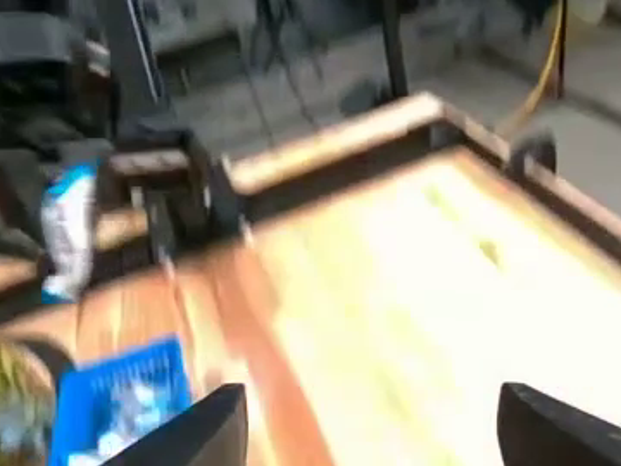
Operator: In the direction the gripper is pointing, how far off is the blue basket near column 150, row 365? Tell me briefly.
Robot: Close to 37.1 centimeters.
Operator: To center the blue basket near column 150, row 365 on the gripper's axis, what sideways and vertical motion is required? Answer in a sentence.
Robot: Move 17.6 centimeters to the left and 17.2 centimeters down.
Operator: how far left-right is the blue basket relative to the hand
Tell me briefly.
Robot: Just about 17.6 centimeters to the left.
